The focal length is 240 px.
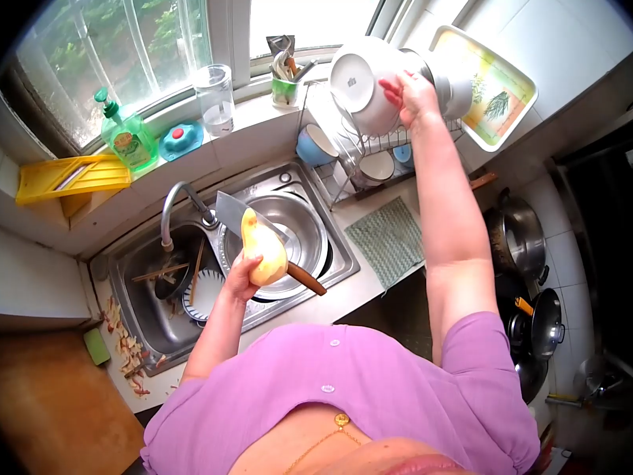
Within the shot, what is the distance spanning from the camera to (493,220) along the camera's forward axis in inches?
27.52

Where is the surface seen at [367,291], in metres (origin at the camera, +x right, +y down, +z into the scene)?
(0.150, 0.158, 0.694)

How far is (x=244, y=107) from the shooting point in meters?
0.573

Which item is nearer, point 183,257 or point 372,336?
point 372,336

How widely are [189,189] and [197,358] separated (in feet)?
1.181

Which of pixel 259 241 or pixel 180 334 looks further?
pixel 180 334

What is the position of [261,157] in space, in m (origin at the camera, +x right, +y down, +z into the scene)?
(-0.180, -0.261, 0.748)

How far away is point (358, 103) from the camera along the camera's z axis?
15.92 inches

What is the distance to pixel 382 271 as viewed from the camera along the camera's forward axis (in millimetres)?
717

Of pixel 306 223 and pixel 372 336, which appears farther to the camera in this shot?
pixel 306 223

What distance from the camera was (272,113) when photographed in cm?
59.3

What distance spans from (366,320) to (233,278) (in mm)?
938

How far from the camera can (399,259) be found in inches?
28.93

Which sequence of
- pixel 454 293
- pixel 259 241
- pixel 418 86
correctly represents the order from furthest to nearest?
1. pixel 259 241
2. pixel 418 86
3. pixel 454 293

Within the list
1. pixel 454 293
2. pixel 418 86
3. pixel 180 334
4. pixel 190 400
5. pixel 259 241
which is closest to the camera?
pixel 190 400

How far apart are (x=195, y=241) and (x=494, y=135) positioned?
39.23 inches

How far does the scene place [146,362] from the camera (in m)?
0.525

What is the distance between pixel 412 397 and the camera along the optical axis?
0.602 ft

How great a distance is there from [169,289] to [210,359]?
45.8 cm

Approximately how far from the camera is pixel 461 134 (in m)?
0.610

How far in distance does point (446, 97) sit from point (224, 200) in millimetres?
558

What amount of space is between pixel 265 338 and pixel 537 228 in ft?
3.484

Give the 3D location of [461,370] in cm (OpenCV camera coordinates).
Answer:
(14.3, 13.0, 18.1)
